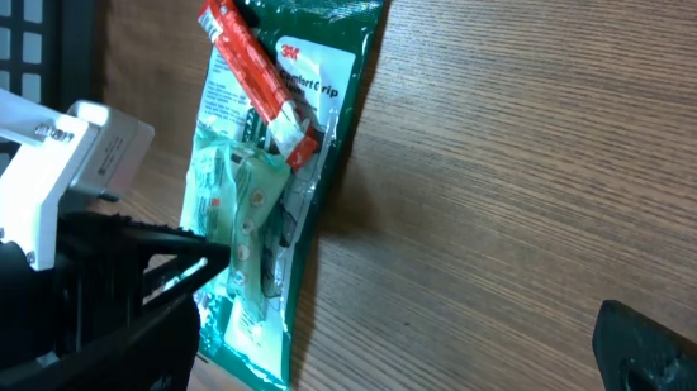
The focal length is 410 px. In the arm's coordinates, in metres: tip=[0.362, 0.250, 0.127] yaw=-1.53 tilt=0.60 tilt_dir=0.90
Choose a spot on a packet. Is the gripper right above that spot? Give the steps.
Packet: pixel (312, 18)
Spot straight below the gripper: (518, 224)
Gap right in the picture ≈ -0.131 m
Gap up in the picture ≈ 0.123 m
Picture right, in the arm's axes = (cos(yaw), sin(yaw)) = (cos(-1.53), sin(-1.53)) = (0.041, -0.999)
Picture up, in the arm's axes = (-sin(yaw), cos(yaw)) = (0.999, 0.041)
Move = gap right × picture right + gap up × picture up = -0.131 × (0.041, -0.999) + 0.123 × (0.999, 0.041) = (0.118, 0.136) m
New position = tip + move = (0.362, 0.250) + (0.118, 0.136) = (0.480, 0.386) m
Distance to move = √(0.118² + 0.136²) = 0.180 m
Lined up (within 0.02 m)? 0.180 ≥ 0.02, so no
